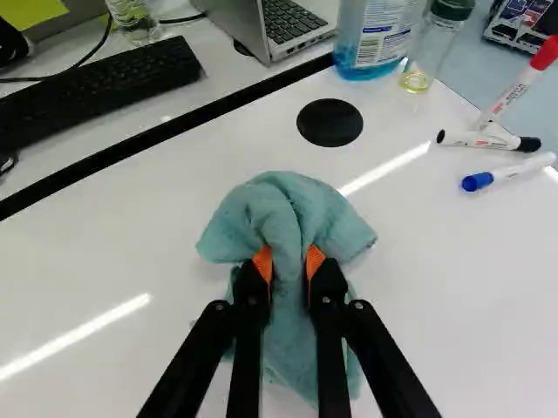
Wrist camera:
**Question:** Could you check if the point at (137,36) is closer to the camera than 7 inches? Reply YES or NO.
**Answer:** NO

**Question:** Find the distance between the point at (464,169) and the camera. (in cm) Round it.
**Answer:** 25

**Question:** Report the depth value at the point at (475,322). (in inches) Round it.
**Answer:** 7

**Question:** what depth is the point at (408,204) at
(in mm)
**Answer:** 232

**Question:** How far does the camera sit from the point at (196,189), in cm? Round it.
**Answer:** 25

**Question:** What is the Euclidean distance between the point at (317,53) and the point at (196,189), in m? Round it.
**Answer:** 0.30

